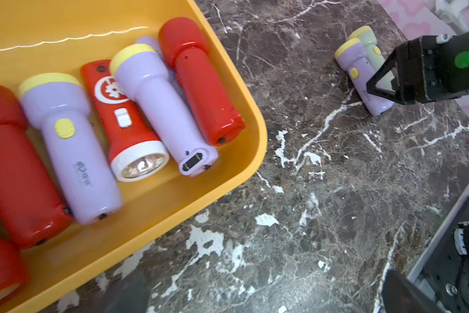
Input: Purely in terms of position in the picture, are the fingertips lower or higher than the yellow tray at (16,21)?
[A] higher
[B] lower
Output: B
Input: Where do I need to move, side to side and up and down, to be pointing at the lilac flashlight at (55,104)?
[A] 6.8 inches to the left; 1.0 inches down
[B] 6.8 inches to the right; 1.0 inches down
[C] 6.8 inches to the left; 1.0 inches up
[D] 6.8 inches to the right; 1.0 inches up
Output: C
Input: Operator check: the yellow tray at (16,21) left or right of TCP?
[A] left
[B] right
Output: A
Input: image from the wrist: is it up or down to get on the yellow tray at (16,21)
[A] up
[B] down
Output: A
